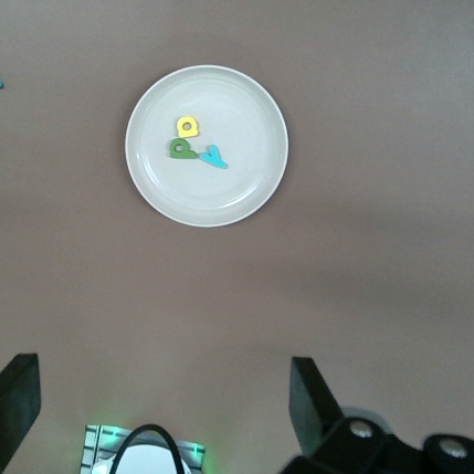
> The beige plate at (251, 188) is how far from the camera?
550 mm.
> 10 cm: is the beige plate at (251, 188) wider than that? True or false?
True.
